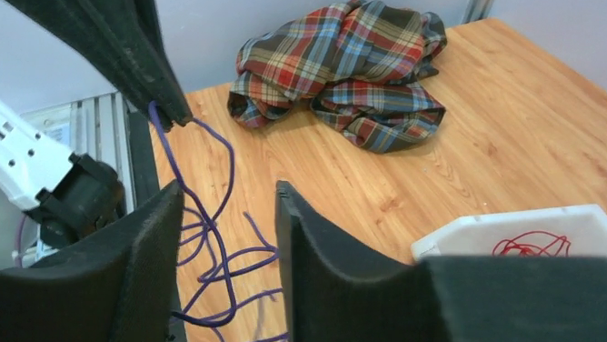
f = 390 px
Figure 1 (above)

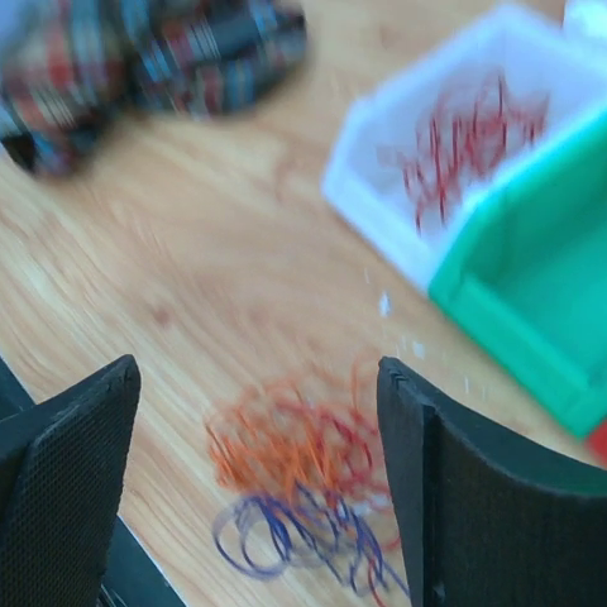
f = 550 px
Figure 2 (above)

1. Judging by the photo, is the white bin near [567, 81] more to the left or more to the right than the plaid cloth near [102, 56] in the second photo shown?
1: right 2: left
1
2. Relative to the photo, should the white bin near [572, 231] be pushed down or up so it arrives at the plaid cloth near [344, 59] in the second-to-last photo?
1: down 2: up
2
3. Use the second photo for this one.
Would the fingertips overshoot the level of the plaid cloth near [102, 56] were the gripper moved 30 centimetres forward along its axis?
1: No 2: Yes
1
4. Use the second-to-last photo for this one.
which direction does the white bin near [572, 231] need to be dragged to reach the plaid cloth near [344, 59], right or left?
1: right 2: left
2
